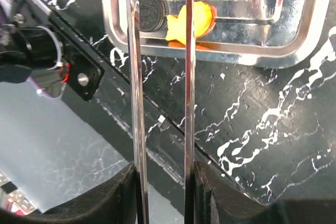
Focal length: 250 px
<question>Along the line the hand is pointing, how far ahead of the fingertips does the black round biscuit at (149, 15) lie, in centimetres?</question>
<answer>Roughly 21.5 centimetres ahead of the tips.</answer>
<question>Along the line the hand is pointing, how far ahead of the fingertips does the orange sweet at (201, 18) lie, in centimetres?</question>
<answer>Roughly 18.6 centimetres ahead of the tips.</answer>
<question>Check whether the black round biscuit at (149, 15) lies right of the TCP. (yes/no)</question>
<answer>No.</answer>
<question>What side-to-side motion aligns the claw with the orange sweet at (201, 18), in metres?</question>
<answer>0.035 metres to the right, more or less.</answer>
